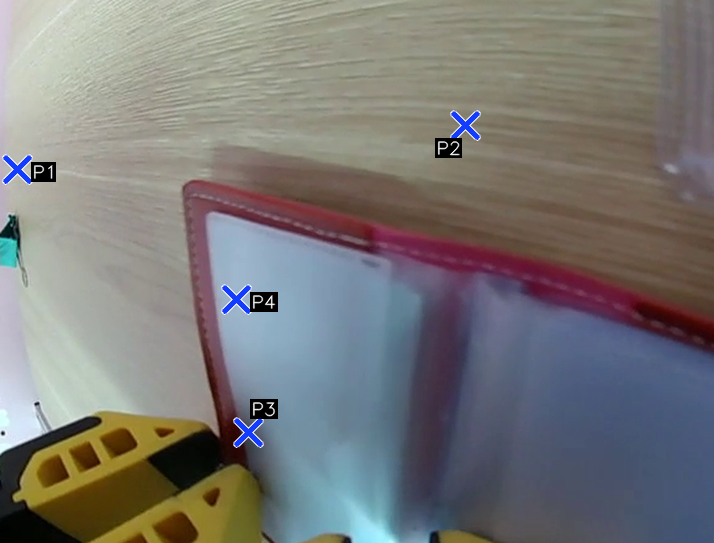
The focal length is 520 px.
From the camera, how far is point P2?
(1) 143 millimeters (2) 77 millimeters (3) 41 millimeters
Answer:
(2)
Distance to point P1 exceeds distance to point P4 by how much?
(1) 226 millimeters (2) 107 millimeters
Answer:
(1)
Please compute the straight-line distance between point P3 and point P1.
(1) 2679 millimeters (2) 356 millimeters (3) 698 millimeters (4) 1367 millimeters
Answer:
(2)
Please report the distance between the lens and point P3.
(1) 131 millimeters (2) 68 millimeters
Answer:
(1)
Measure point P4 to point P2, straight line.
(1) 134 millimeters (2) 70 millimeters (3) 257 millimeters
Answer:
(2)
